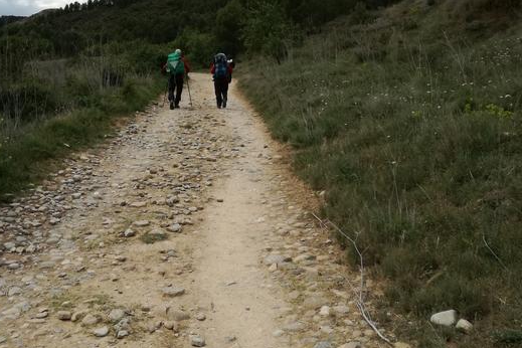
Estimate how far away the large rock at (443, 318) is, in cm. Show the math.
Edges: (430, 321), (457, 316)
Physical size ≈ 21.0 cm
Size in pixels = √((457 − 430)² + (321 − 316)²) = 27 px
Focal length ≈ 500 px
Depth = focal length × physical size ÷ size in pixels = 500 × 21.0 ÷ 27 = 388.9 cm
